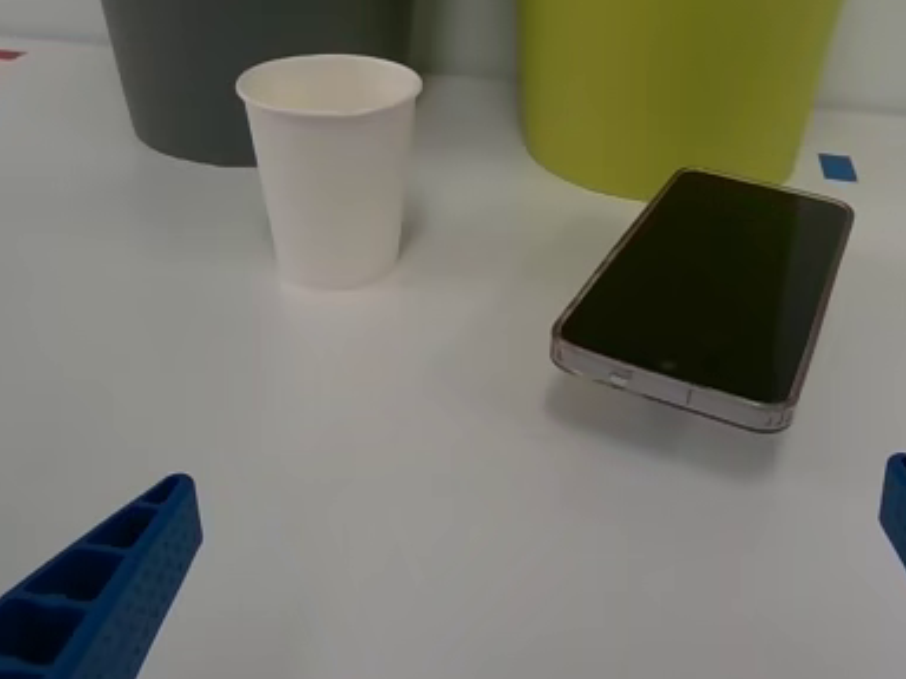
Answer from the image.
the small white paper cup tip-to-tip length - 0.10 meters
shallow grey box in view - NO
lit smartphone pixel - lit smartphone not visible
